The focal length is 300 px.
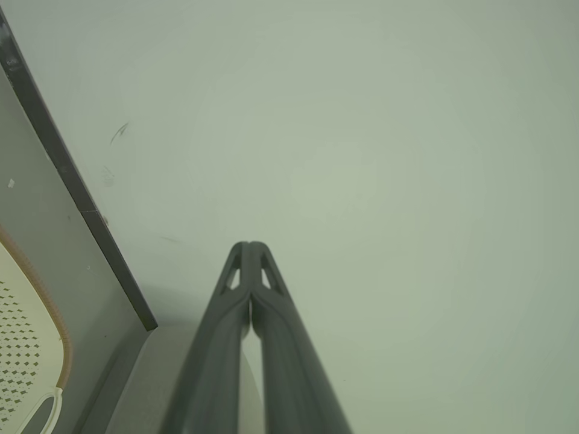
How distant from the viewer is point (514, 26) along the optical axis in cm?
42.7

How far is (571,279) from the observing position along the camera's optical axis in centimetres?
67.5

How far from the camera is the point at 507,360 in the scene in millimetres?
830

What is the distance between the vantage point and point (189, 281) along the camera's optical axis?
2.371 ft

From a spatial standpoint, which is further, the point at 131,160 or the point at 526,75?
the point at 131,160

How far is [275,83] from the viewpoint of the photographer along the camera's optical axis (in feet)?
1.58

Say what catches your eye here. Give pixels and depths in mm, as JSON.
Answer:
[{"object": "pale wall", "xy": [411, 181], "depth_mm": 570}]

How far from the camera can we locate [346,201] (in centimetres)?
59.9

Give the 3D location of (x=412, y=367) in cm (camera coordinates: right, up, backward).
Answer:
(34.1, -41.9, -86.6)

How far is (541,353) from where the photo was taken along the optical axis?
0.81 m

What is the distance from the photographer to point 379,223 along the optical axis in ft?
2.04

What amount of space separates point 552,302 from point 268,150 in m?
0.72

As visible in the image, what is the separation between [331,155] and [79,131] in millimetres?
479

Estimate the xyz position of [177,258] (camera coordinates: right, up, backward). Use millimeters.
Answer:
(-267, -100, -681)

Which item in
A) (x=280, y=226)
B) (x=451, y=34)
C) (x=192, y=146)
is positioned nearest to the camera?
(x=451, y=34)

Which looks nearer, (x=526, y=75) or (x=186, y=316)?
(x=526, y=75)

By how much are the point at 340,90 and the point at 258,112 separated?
139 millimetres

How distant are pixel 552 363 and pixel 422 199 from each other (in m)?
0.66
